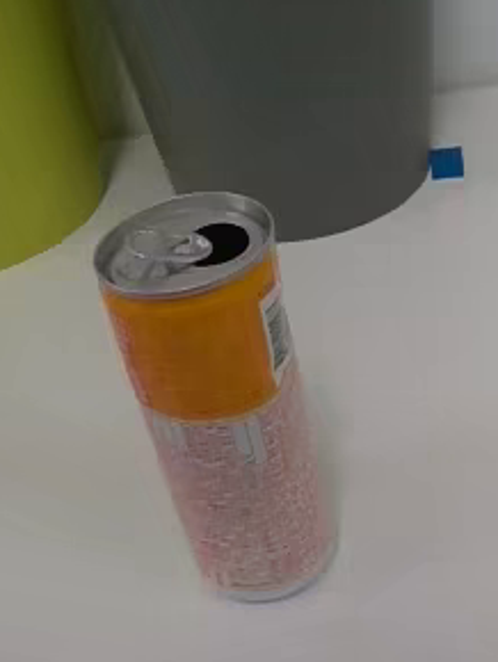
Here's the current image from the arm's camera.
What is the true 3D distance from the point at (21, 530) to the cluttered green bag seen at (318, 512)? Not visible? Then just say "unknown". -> unknown
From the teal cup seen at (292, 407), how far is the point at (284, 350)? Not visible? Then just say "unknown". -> unknown
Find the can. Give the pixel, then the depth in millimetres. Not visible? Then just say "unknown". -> (218, 391), 253 mm
